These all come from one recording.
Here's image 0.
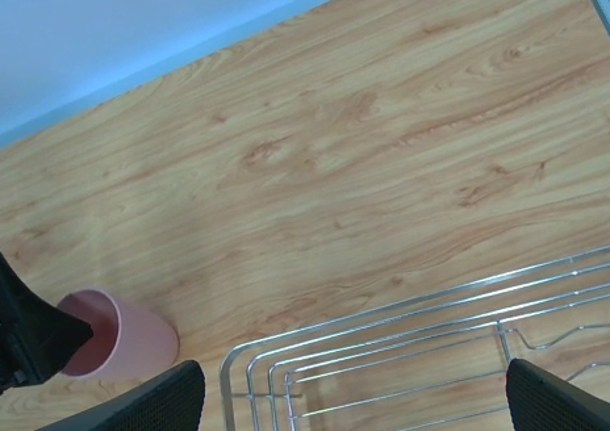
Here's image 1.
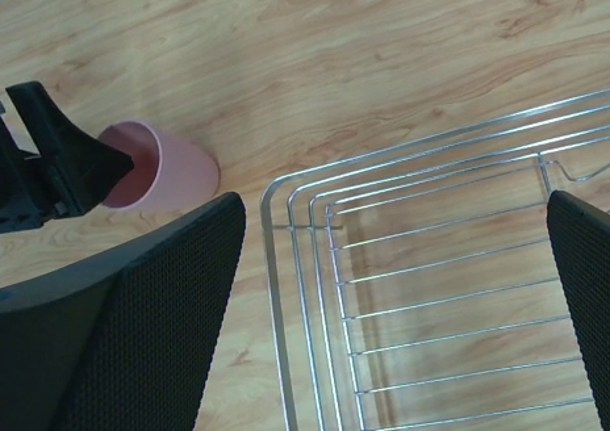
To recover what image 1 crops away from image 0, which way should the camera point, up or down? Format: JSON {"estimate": "up"}
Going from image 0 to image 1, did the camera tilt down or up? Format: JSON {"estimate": "down"}
